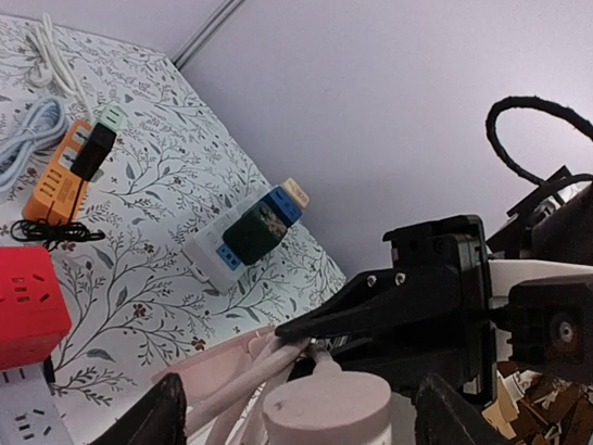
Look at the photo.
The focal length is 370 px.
**Question:** With pixel x growing to the right, is the orange power strip's x-coordinate larger or smaller than the gripper's in the camera image?
(A) larger
(B) smaller
**Answer:** B

**Question:** If a printer prints this photo starting from its top edge, which of the red cube socket or the orange power strip gets printed first?
(A) the red cube socket
(B) the orange power strip
**Answer:** B

**Question:** Turned upside down, would this picture show the red cube socket on the gripper's right?
(A) yes
(B) no
**Answer:** A

**Question:** Splitting the image down the middle, would the right piece hold less or more of the red cube socket than the left piece?
(A) more
(B) less
**Answer:** B

**Question:** For a narrow frame that holds only half the photo, left or right, which half should go in so the orange power strip is included?
(A) left
(B) right
**Answer:** A

**Question:** If the camera moved only as far as the red cube socket is away, would it still fall short of the orange power strip?
(A) yes
(B) no
**Answer:** A

